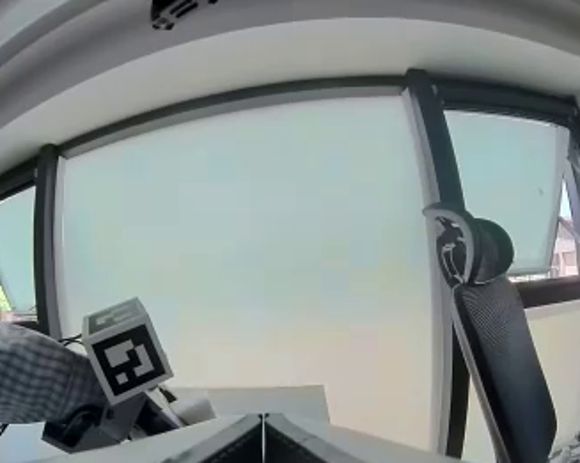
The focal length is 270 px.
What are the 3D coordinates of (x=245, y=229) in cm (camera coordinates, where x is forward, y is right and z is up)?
(98.5, -16.2, 0.9)

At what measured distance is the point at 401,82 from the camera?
100.9 centimetres

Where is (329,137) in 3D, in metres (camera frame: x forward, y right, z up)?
(1.046, 0.151, 0.364)

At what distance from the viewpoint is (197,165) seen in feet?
3.421

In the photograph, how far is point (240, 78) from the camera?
0.968 m

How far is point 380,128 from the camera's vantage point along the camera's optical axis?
1.044 m

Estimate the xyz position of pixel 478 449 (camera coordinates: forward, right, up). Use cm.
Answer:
(76.1, 81.6, -84.2)

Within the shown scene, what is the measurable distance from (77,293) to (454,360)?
5.029ft

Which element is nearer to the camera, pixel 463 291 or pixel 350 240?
pixel 463 291

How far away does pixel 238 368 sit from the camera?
886 mm

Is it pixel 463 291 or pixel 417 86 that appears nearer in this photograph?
pixel 463 291

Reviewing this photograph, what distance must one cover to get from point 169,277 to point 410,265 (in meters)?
0.902

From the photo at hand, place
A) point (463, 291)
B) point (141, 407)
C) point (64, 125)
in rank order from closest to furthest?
point (141, 407)
point (463, 291)
point (64, 125)

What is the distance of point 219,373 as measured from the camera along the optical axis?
88.3 centimetres

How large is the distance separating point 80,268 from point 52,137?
2.061 ft

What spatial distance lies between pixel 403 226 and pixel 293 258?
0.418 meters

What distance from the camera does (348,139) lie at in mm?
1041

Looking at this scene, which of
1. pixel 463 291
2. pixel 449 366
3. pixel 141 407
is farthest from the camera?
pixel 449 366

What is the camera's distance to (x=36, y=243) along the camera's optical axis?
2.999ft

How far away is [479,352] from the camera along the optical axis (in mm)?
311

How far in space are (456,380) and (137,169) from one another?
147.3 centimetres

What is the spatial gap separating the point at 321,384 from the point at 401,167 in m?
0.860

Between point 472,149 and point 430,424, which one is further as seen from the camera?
point 472,149
